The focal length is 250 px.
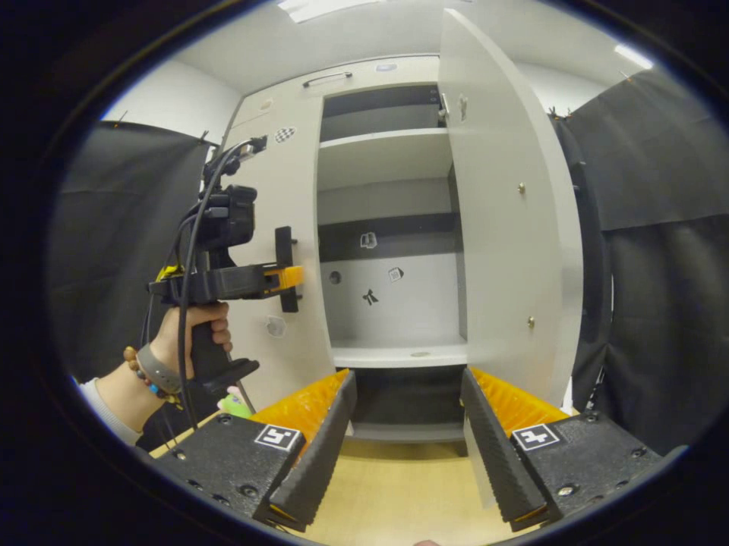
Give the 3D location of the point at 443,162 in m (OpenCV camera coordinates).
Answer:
(0.074, -0.127, 0.211)

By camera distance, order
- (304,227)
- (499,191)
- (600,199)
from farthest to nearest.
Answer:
1. (600,199)
2. (304,227)
3. (499,191)

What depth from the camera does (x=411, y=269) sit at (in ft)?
0.893

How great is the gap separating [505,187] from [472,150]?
48 mm

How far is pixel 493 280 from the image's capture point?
0.096 meters

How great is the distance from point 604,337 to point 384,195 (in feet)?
1.524

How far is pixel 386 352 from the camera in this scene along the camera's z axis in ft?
0.688

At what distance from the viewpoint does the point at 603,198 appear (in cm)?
23.2

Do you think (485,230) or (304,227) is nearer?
(485,230)

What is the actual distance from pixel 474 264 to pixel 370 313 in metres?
0.186

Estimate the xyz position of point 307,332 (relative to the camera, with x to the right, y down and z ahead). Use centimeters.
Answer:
(-4.4, 4.9, 17.2)

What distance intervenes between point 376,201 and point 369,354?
192 millimetres

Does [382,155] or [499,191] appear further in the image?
[382,155]

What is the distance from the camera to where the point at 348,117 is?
20.9cm

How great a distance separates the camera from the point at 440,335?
268 mm

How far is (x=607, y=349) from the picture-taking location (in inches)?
10.02

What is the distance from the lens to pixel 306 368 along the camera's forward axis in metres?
0.178
